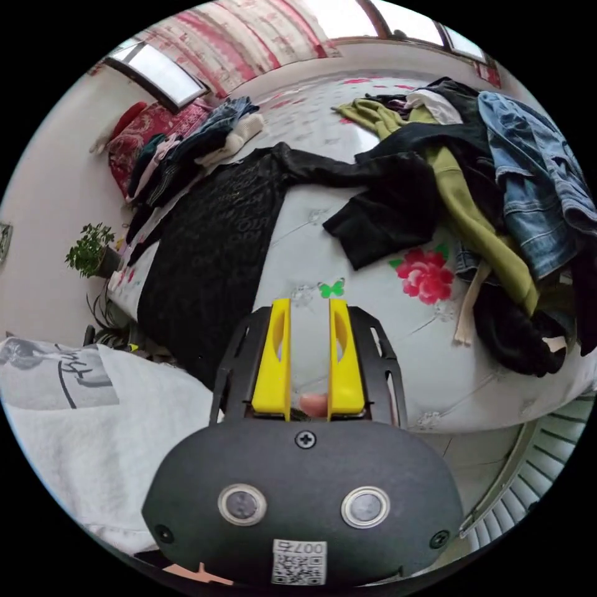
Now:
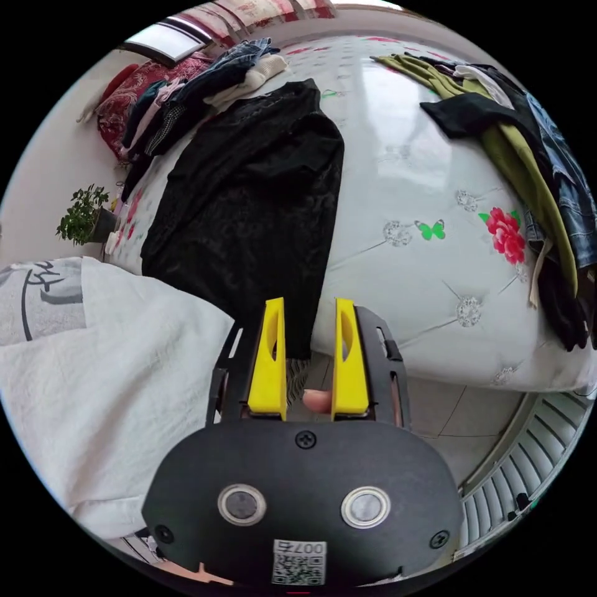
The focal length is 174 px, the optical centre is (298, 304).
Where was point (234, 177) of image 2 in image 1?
[204, 246]
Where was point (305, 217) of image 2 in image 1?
[241, 285]
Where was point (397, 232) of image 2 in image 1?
[301, 295]
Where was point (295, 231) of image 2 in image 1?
[234, 296]
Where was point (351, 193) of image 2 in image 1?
[273, 264]
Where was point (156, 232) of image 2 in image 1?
[151, 281]
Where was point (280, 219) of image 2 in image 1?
[226, 285]
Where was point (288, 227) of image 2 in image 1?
[231, 292]
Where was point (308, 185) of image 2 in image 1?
[246, 258]
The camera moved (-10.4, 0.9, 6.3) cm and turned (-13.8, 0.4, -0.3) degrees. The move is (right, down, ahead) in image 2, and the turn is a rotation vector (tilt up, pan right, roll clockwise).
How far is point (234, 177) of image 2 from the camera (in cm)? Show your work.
In image 1: (204, 246)
Lens distortion: too large to triangulate
Estimated depth ≈ 24.5 cm
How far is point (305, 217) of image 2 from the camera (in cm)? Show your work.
In image 1: (241, 285)
Lens distortion: small
Without the rotation = (241, 285) rotated by (13.8, -0.4, 0.3) degrees = (236, 240)
Shift in x = 236 - 305 = -69 px
Pixels from centre = 236 - 298 = -62 px
Depth = (focal length · move right - pixels from centre · move ahead) / shift = (174 · (-10.4) - (-62) · 6.3) / (-69) = (-1809.6 - (-390.6)) / (-69) = -1419 / (-69) = 20.6 cm
